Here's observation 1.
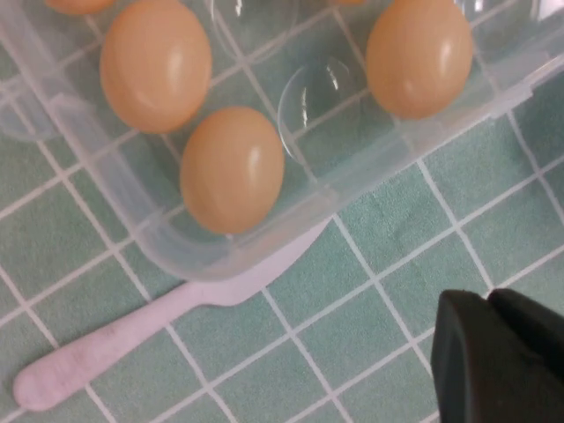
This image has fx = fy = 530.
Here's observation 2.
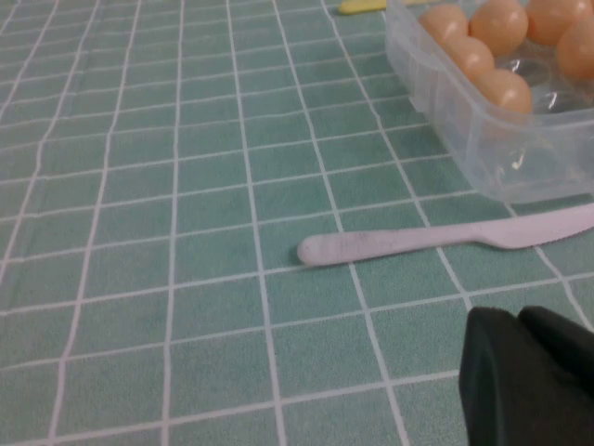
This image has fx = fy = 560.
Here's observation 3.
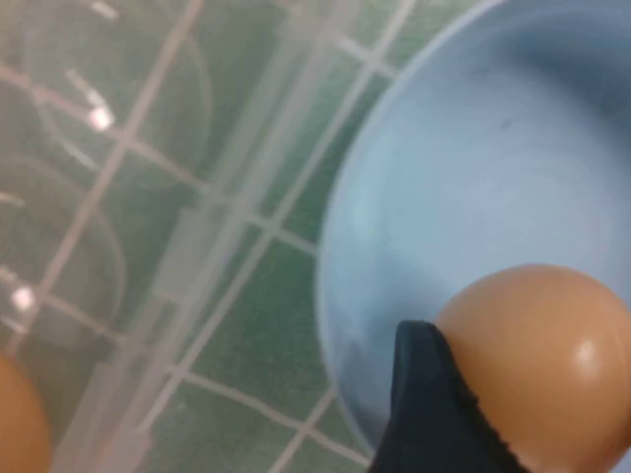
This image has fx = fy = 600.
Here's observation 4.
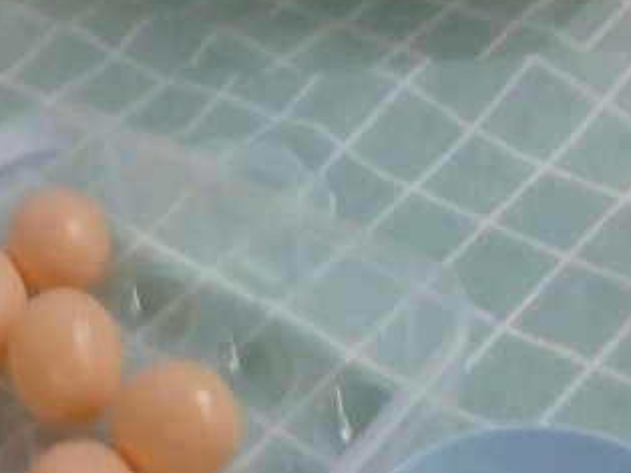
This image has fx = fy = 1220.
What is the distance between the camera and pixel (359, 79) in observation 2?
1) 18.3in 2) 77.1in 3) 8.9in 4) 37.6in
1
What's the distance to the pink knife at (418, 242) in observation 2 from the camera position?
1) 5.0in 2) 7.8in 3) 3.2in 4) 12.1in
4
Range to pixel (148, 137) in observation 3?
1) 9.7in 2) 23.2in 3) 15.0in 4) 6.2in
4
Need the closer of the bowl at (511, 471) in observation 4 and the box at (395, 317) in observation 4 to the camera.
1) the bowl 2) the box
1
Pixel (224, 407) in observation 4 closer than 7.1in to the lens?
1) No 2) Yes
1
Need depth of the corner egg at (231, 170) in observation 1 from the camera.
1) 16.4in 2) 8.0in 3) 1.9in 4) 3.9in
2
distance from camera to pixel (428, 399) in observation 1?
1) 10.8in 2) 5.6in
1
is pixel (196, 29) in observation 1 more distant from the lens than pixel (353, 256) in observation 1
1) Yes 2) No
2
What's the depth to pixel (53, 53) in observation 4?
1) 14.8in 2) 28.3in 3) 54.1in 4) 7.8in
2
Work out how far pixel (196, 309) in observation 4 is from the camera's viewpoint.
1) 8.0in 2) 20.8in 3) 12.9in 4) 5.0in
2
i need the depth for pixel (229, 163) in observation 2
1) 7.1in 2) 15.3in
2
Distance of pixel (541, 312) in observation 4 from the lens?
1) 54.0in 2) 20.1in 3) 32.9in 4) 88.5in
2
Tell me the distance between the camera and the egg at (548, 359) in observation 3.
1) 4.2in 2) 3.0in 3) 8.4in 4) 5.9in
1
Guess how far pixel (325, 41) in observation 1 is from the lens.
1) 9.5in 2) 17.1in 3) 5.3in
1
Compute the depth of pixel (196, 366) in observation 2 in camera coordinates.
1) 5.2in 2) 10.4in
2
